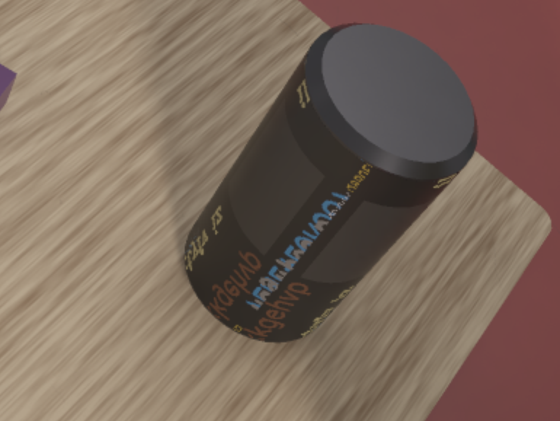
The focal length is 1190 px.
Is the gap between the camera and the can at (x=329, y=181) smaller than 20 in? -> yes
What's the z-distance of the point at (x=358, y=277) from the camera? Give it in inches. -> 17.5
What distance is the point at (x=389, y=60) from the camera at? Give it in inches. -> 16.1
If I'm looking through this camera, how far away is the point at (x=291, y=260)? Give it in inches. -> 16.8
